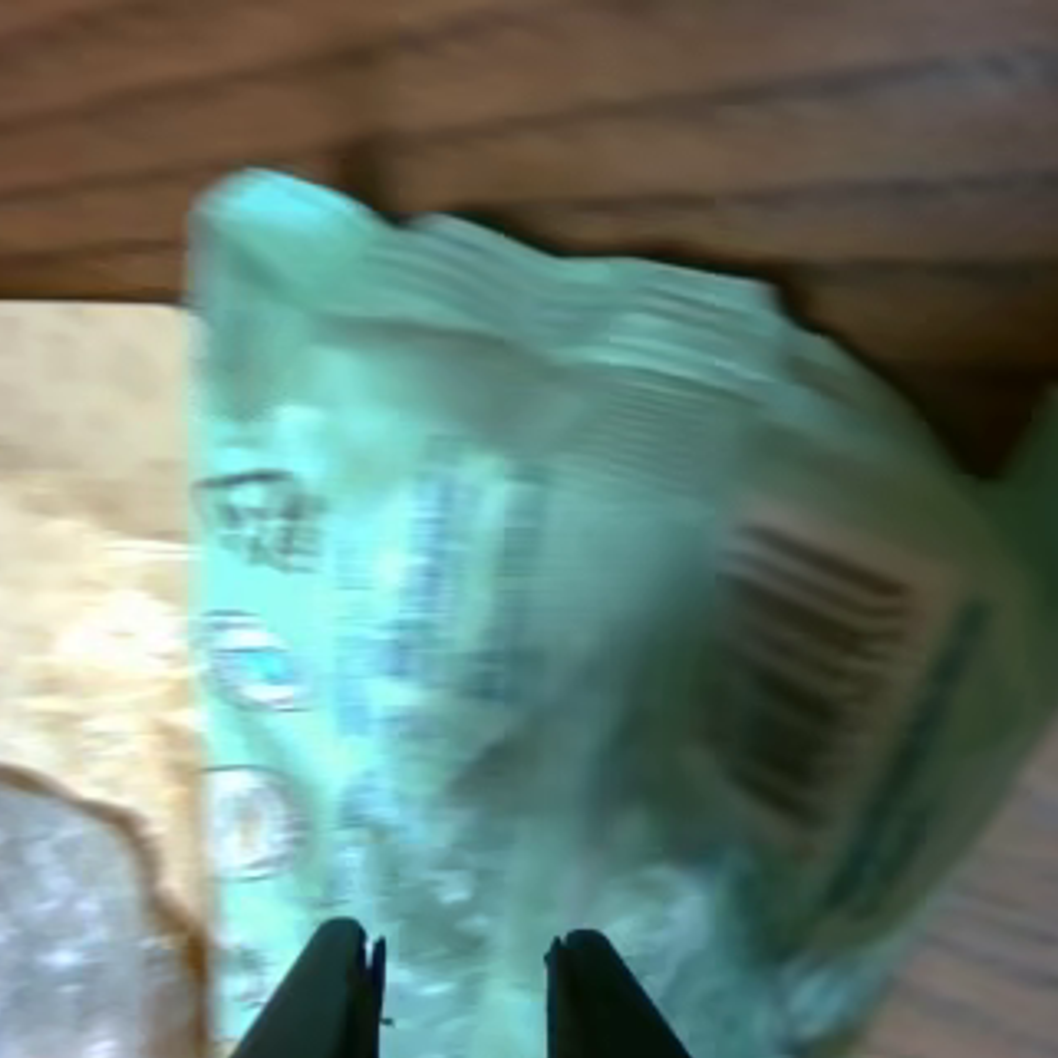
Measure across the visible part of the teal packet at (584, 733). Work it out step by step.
True size ≈ 7.7 cm
Edges: (195, 647), (983, 823)
Apparent size = √((983 - 195)² + (823 - 647)²) = 807 px
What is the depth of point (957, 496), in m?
0.08
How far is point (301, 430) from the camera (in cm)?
9.6
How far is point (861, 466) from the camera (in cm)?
8.3
